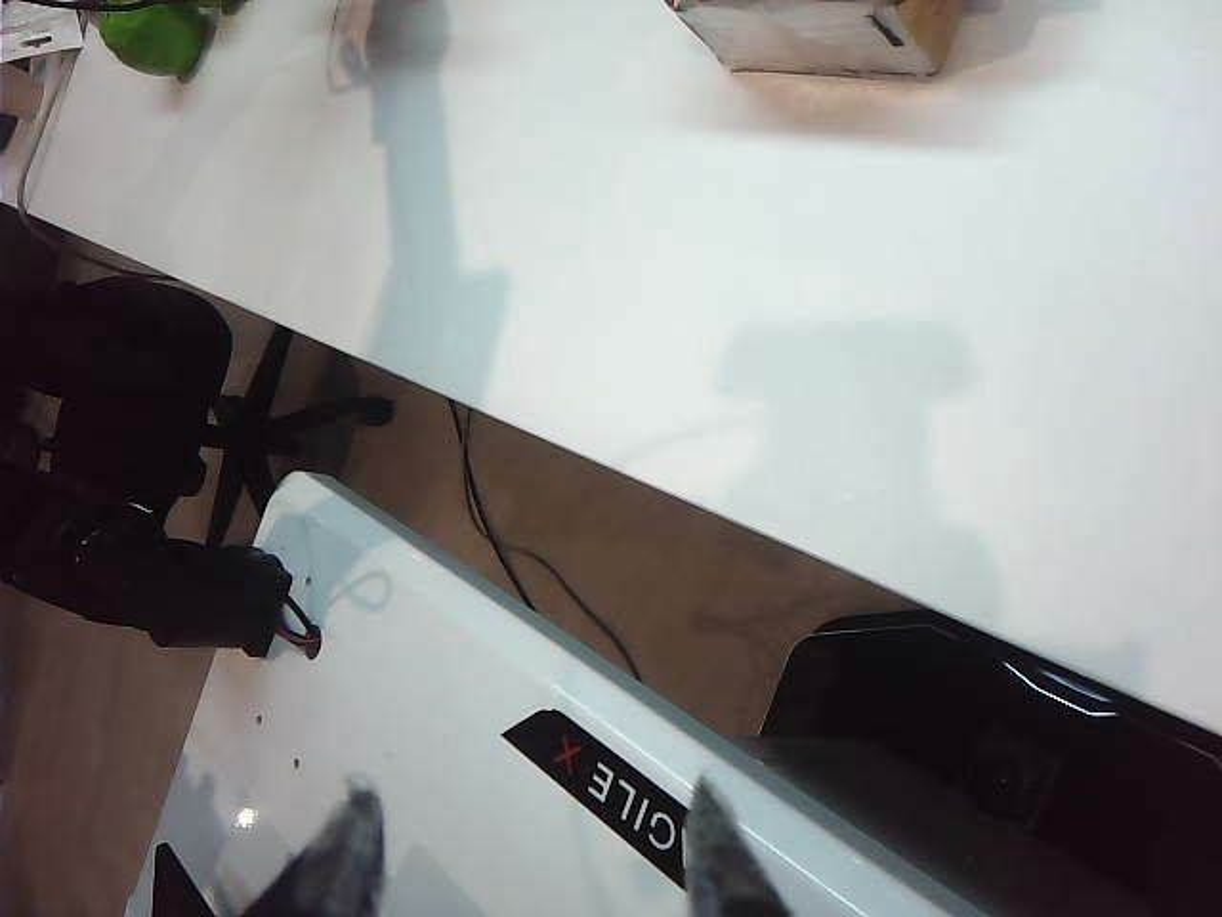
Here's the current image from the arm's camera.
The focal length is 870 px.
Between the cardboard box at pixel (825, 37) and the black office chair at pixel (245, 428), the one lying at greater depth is the black office chair.
